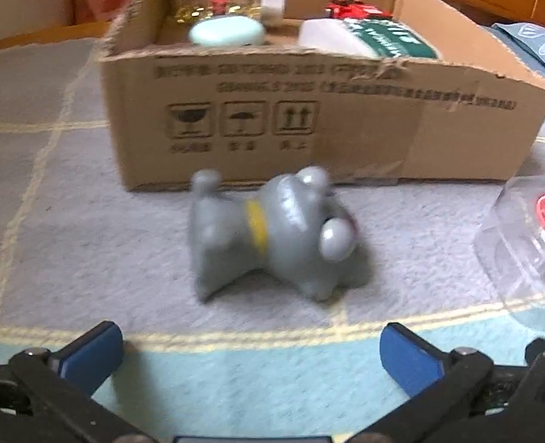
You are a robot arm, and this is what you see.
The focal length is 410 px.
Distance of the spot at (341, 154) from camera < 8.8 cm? no
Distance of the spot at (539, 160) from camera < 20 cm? no
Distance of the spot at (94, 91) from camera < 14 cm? no
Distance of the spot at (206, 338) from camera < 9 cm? no
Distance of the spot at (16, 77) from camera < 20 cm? no
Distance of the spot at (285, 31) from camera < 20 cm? no
